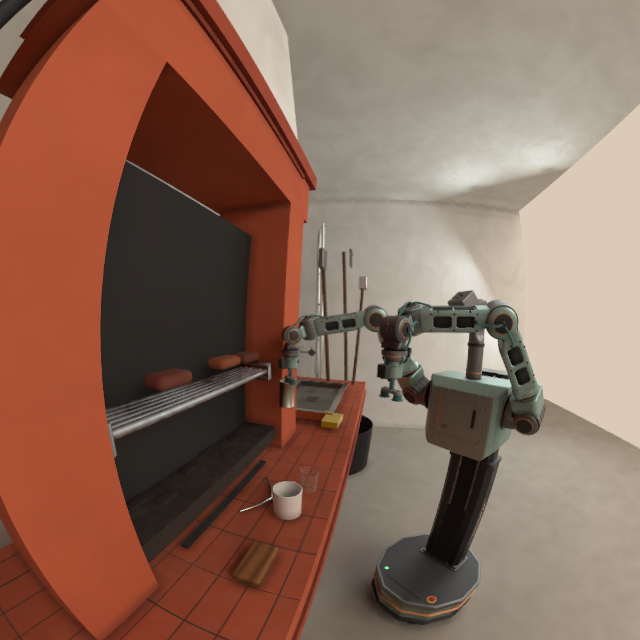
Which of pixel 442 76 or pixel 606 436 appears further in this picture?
pixel 606 436

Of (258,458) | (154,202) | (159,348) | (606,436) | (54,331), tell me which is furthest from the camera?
(606,436)

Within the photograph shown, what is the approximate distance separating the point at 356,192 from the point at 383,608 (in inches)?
162.80

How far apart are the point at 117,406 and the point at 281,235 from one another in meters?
0.93

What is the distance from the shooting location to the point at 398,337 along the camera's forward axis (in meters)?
0.69

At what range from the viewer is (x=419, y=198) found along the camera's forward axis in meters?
3.44

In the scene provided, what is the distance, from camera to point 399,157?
248.9cm

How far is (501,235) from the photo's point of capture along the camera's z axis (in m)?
3.26

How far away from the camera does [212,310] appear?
3.096 feet

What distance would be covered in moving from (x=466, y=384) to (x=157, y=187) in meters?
1.15

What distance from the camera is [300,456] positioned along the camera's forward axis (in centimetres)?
111.4

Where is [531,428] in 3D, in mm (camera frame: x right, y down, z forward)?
(647, 332, 633)

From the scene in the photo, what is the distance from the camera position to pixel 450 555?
0.92 metres

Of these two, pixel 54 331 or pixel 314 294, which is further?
pixel 314 294

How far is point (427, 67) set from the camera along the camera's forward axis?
47.89 inches

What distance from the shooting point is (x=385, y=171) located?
9.274 ft

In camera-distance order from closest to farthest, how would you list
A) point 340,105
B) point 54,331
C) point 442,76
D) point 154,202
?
point 54,331 → point 154,202 → point 442,76 → point 340,105

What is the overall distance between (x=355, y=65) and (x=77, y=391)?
216.7 cm

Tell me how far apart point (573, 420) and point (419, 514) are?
358.7 cm

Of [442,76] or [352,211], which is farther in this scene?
[352,211]

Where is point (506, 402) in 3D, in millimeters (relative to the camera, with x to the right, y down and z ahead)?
(604, 267, 734)

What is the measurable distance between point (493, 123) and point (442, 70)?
2.491 ft

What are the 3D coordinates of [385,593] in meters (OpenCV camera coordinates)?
(0.311, 1.301, 0.838)
